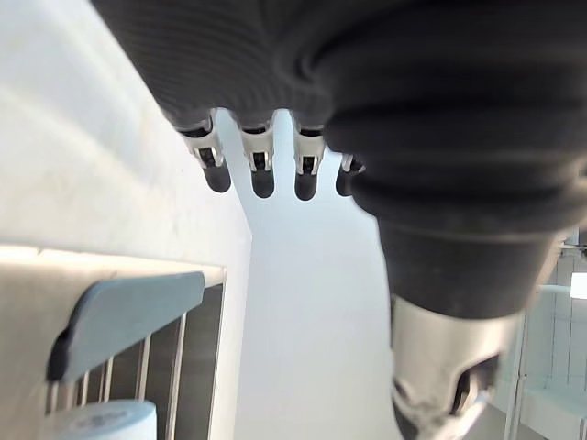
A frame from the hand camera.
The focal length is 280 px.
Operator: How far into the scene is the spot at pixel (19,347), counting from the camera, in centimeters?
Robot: About 7.9 centimeters.
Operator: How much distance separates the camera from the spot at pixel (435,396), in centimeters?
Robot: About 7.0 centimeters.
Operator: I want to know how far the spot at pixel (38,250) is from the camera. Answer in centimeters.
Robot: About 8.6 centimeters.
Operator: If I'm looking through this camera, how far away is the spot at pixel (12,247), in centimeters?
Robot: About 7.6 centimeters.
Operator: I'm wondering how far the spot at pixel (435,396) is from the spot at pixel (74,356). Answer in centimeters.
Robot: About 11.8 centimeters.
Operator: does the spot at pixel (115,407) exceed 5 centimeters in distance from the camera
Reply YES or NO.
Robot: YES.
